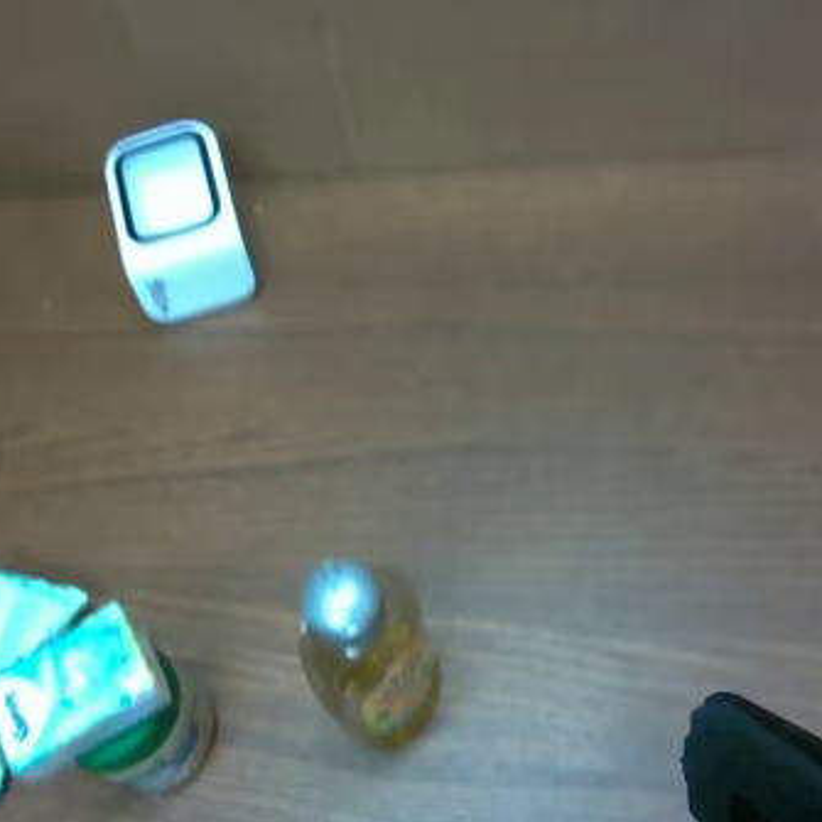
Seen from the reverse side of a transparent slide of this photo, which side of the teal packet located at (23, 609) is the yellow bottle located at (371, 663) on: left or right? left
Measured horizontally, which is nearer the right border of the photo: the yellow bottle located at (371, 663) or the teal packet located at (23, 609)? the yellow bottle
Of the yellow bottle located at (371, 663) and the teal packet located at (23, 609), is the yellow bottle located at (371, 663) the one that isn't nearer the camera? no
